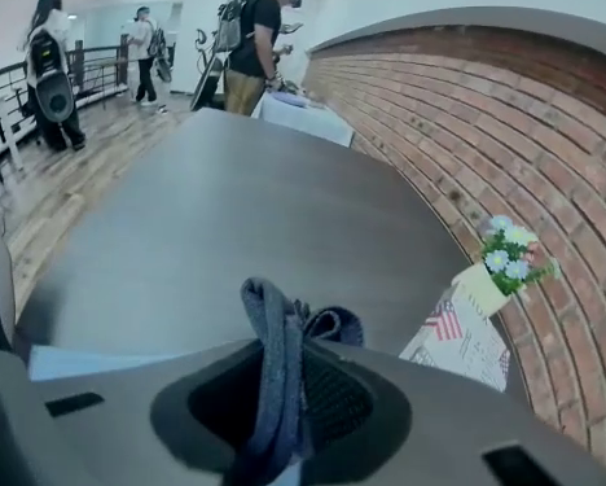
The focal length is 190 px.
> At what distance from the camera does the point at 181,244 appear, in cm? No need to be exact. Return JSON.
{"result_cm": 19}
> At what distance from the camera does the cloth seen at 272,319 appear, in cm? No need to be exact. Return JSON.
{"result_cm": 10}
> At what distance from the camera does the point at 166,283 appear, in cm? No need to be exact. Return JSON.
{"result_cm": 16}
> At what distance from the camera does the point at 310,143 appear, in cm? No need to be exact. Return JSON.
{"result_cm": 58}
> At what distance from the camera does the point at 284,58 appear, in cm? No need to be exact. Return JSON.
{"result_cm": 268}
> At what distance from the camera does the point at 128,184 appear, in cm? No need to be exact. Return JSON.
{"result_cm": 21}
